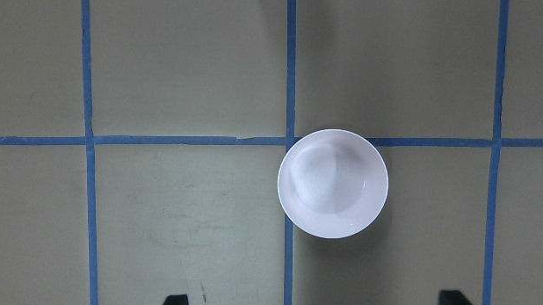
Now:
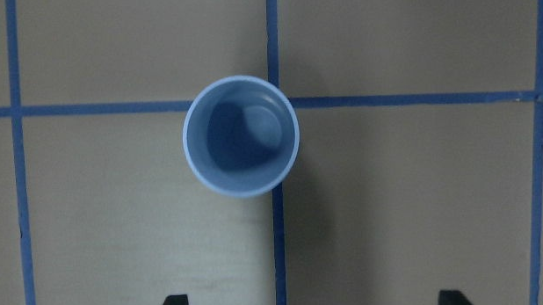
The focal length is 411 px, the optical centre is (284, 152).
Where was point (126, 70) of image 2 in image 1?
out of view
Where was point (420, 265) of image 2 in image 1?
[412, 71]
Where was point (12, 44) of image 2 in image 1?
out of view
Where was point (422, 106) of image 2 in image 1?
out of view
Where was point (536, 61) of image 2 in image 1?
out of view
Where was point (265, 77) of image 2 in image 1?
out of view
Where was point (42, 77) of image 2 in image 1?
out of view
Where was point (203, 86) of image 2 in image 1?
out of view
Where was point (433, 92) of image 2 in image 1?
out of view
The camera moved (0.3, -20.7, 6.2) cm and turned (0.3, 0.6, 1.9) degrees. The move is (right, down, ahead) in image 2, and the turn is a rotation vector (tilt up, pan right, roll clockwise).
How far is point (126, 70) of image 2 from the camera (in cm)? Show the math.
Same point in image 1: out of view, so can't triangulate
Depth ≈ 38.1 cm
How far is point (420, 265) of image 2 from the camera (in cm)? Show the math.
Same point in image 1: (412, 71)
Lens distortion: small
Without the rotation = (412, 71) rotated by (-0.3, -0.6, -1.9) degrees = (404, 69)
Shift in y = 69 - 265 = -196 px
Pixels from centre = 69 - 152 = -83 px
Depth = (focal length · move down - pixels from centre · move ahead) / shift = (411 · (-20.7) - (-83) · 6.2) / (-196) = (-8507.7 - (-514.6)) / (-196) = -7993.1 / (-196) = 40.8 cm
